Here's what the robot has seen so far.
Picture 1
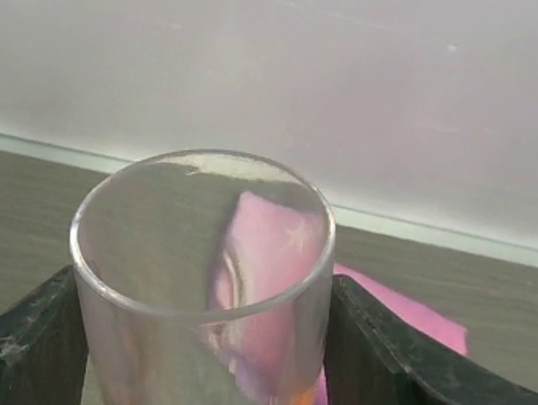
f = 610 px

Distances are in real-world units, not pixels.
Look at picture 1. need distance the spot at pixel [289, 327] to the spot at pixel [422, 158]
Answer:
0.477 m
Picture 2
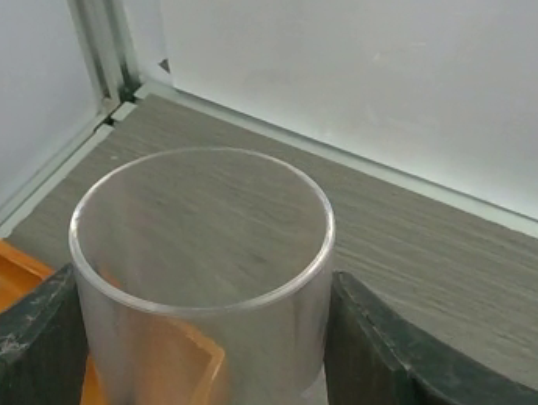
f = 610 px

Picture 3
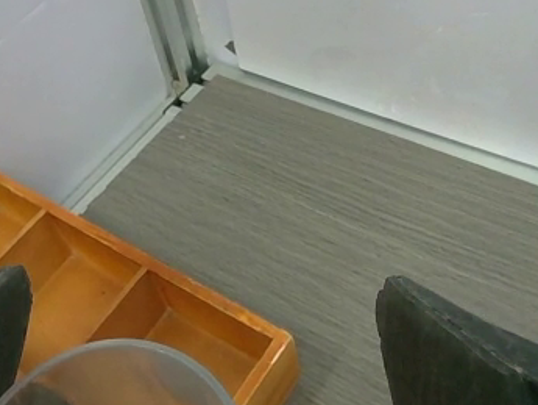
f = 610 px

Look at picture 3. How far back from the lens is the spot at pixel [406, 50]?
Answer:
0.404 m
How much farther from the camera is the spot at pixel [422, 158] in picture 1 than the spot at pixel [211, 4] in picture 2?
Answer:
0.154 m
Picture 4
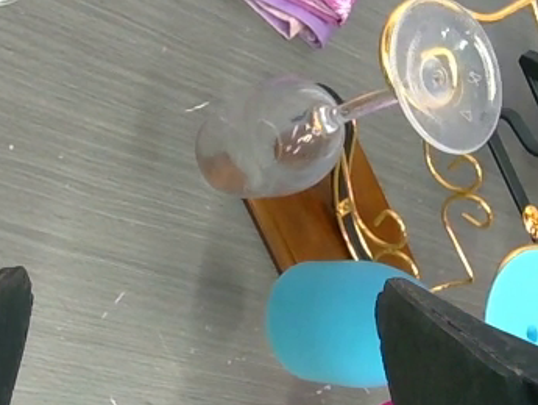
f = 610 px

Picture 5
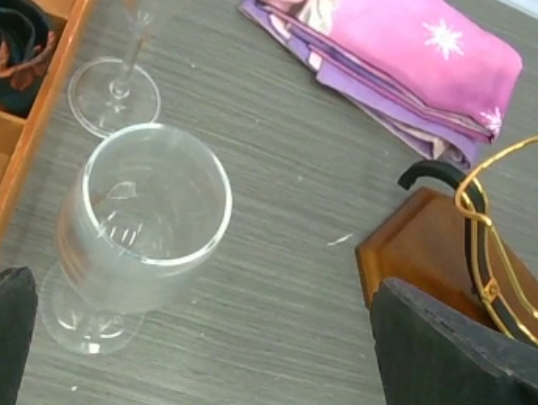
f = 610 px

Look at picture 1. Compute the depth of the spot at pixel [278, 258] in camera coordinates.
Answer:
0.154 m
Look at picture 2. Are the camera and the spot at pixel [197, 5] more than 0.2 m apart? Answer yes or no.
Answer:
yes
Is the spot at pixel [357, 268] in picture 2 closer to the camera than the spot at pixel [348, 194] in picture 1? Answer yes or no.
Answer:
yes
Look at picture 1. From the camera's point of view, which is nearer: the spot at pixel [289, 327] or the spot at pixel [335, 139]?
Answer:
the spot at pixel [289, 327]
